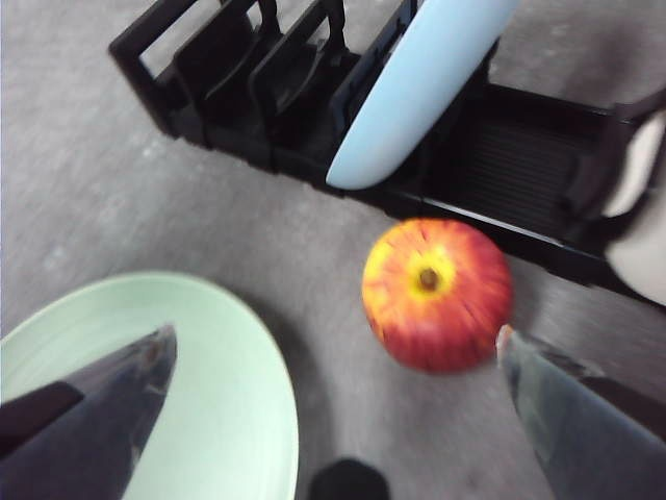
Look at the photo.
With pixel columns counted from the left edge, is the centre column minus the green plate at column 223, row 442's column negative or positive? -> positive
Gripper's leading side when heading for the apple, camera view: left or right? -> right
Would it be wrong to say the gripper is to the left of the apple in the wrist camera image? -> no
